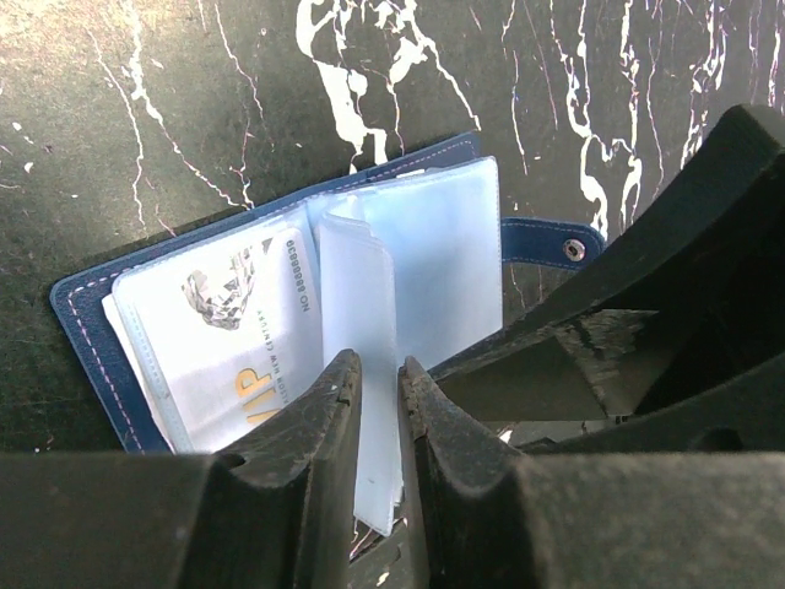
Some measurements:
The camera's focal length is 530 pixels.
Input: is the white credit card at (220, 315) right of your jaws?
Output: no
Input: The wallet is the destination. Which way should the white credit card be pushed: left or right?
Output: right
